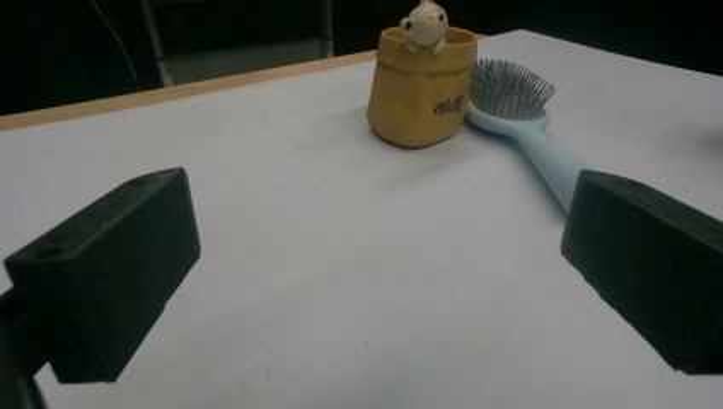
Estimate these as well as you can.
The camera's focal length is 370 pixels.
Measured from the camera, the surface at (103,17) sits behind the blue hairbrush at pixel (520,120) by 38 inches.
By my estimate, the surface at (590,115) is 14 inches from the camera.
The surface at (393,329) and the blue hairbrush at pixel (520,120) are 9 inches apart.
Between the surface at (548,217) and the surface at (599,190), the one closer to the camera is the surface at (599,190).
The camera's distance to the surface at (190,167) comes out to 10 inches.
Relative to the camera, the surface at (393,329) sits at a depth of 6 inches.
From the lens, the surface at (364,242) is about 8 inches away.
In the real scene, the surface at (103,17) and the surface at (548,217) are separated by 63 inches, point to point.
